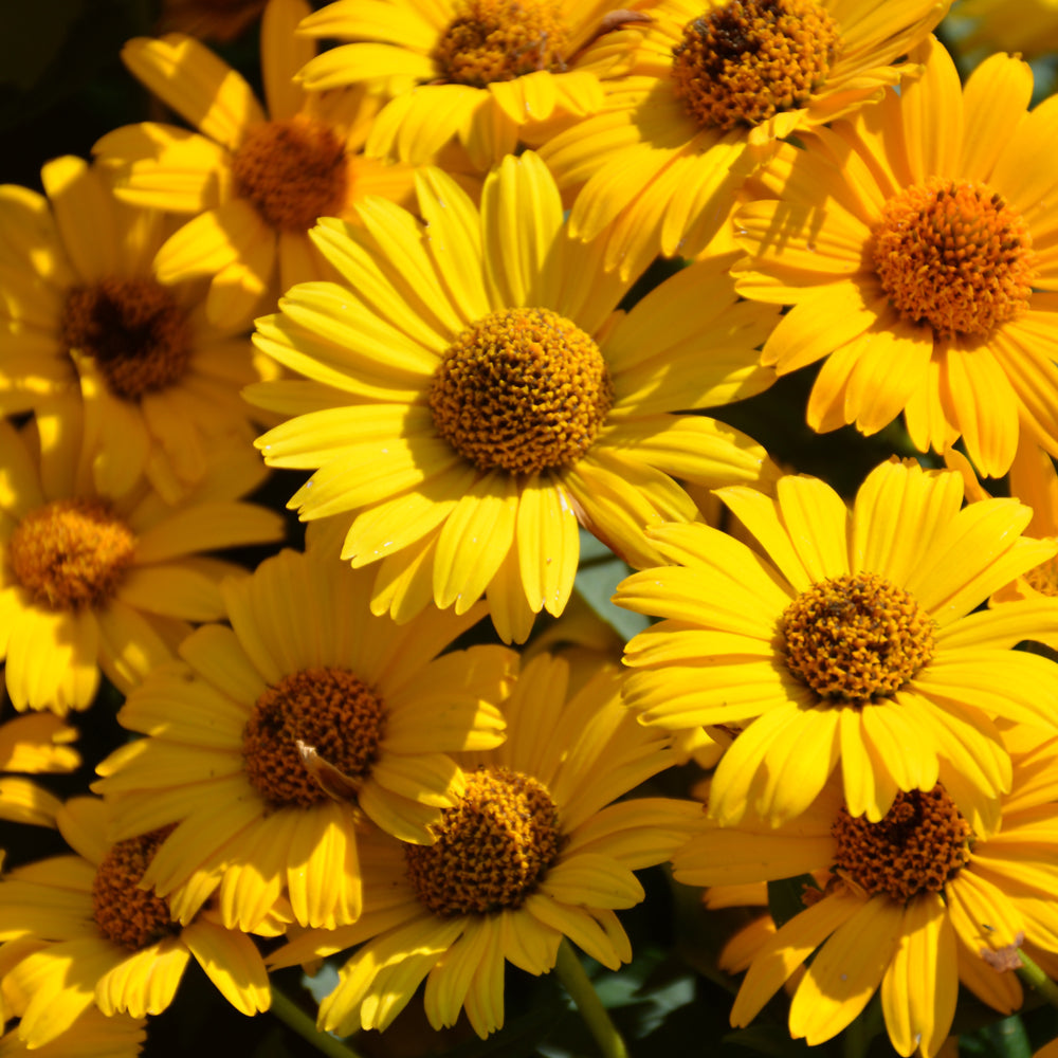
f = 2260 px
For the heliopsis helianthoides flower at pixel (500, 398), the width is 6.3 cm.
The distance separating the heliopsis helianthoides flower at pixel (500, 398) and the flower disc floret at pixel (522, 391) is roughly 0.3 cm.
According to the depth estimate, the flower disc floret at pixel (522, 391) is 27.3 cm from the camera.
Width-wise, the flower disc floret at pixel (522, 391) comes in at 2.2 cm.
